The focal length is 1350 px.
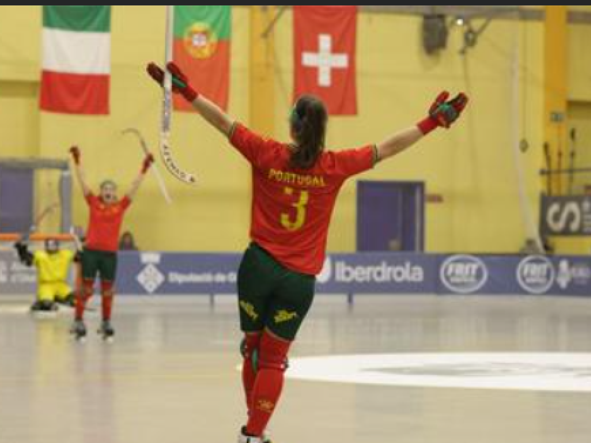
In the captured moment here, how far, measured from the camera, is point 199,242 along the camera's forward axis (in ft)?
125

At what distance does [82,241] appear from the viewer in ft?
86.3

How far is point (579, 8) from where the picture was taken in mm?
42049

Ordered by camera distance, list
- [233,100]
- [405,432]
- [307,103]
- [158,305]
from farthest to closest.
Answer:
[233,100] > [158,305] > [405,432] > [307,103]

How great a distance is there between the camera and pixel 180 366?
1559 centimetres

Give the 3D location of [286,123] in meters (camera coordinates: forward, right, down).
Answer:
(39.00, -0.26, -2.84)

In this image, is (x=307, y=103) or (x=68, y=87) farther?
(x=68, y=87)

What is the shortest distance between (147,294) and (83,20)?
21.9 feet

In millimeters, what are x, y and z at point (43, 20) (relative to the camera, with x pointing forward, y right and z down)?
(31812, -5929, -4726)

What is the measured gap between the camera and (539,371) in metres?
15.2

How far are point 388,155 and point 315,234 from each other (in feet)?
2.15

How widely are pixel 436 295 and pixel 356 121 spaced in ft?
24.2

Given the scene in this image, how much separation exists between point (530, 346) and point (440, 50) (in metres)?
22.7

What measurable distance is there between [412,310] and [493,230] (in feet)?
40.2

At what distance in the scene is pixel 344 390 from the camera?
12.9 metres

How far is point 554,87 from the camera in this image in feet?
137

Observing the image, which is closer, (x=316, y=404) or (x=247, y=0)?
(x=316, y=404)

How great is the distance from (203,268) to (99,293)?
2.48m

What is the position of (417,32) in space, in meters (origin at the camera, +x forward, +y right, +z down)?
(40.58, 3.65, -5.67)

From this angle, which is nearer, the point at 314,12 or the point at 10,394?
the point at 10,394

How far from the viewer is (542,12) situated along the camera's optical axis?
41.9 metres

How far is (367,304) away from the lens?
33.2 metres

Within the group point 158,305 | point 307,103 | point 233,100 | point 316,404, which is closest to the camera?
point 307,103
